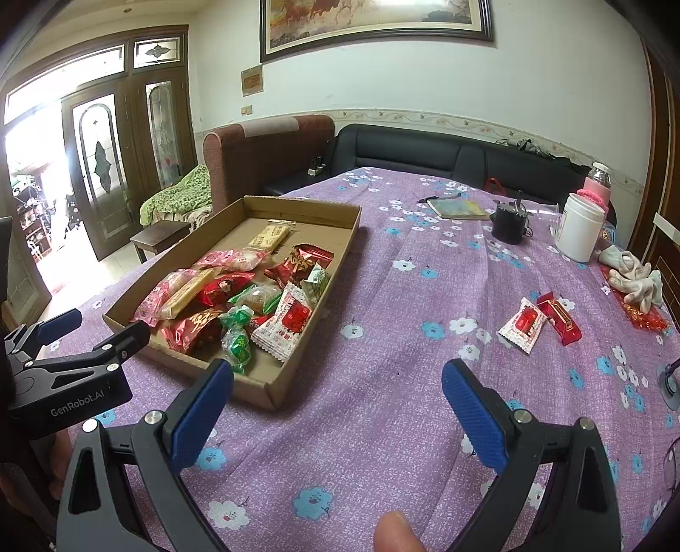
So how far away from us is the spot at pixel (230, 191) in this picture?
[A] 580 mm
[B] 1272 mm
B
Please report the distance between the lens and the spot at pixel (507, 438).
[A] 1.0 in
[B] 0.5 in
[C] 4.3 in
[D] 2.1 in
D
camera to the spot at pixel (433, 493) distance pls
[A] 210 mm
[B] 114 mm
B
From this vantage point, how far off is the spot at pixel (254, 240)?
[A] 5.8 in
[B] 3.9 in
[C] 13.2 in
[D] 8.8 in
C
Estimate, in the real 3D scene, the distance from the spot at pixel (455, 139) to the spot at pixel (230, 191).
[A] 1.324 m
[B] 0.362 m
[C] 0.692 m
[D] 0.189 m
A
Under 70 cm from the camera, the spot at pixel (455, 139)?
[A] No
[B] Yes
A
